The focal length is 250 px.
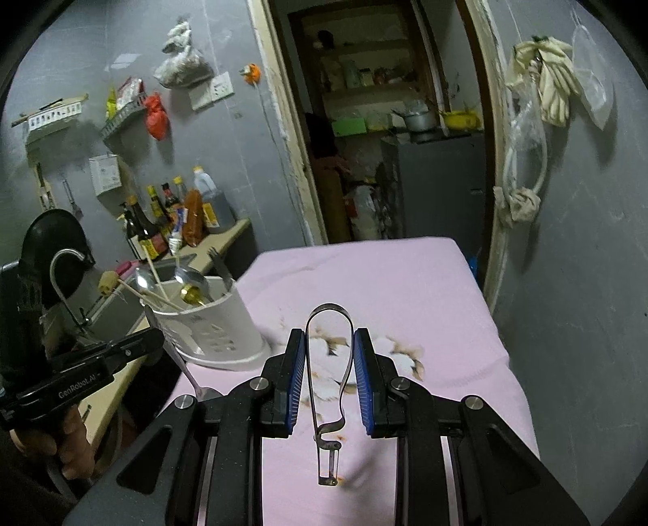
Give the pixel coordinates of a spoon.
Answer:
(208, 393)

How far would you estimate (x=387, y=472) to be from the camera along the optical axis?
17.8 cm

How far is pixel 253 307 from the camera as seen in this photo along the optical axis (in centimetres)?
43.2

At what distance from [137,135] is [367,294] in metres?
1.098

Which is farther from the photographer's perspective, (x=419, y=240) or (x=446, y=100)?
(x=446, y=100)

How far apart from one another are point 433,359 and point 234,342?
25.8cm

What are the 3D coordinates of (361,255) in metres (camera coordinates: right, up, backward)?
(0.073, 0.036, -0.506)

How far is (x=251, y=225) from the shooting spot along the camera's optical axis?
898mm

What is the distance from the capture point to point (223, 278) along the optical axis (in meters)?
0.273

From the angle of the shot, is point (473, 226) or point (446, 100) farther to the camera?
point (446, 100)

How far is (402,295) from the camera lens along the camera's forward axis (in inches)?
15.36

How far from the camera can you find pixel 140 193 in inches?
33.49

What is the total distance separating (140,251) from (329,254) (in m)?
0.761

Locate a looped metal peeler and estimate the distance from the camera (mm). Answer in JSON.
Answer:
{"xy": [328, 376], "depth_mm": 295}

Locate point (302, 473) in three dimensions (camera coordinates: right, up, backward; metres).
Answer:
(-0.024, -0.205, -0.193)

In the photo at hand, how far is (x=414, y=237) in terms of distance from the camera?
1213mm

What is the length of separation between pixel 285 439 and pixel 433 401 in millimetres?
233

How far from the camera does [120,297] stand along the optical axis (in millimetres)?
671

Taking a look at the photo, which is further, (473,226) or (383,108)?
(383,108)
